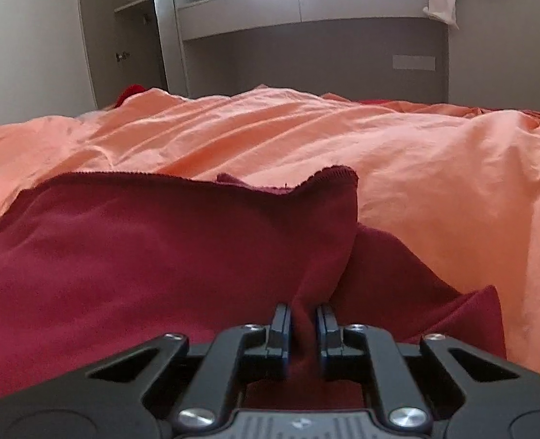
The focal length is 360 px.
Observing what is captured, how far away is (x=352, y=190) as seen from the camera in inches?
7.61

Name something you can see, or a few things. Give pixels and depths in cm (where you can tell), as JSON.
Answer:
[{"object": "window bench", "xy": [322, 1]}, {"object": "rumpled orange sheet", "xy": [468, 191], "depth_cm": 20.5}]

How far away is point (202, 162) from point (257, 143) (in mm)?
73

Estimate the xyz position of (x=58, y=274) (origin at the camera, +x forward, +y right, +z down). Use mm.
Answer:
(161, -110, 27)

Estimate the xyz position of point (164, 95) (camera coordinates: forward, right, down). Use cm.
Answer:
(73.2, -23.4, -26.8)

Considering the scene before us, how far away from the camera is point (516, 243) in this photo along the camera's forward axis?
0.551 ft

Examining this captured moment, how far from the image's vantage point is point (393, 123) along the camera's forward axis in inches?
18.06

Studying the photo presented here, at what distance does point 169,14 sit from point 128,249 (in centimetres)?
187.7

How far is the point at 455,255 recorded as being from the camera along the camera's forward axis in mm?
181

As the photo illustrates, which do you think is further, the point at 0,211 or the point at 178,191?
the point at 0,211

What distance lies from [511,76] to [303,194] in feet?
5.16

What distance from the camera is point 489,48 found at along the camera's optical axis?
1.21 meters

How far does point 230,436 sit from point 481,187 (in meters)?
0.22

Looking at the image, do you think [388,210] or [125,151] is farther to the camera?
[125,151]

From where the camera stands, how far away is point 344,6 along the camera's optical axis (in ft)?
4.60

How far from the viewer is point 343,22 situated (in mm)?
1855

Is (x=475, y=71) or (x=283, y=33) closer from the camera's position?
(x=475, y=71)

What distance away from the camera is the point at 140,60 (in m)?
2.17
